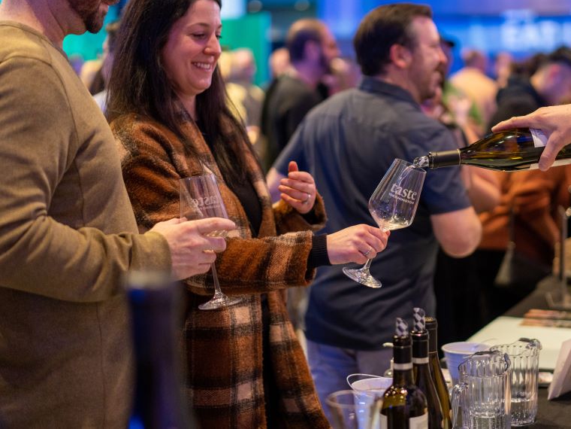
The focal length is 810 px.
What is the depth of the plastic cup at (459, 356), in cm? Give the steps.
Edge pixels: (489, 345), (453, 385)
Real span: about 11.2 cm
Span in pixels = sqrt((489 - 453)^2 + (385 - 345)^2) = 54 px
Distance = focal length * real span / span in pixels = 810 * 11.2 / 54 = 168.0 cm
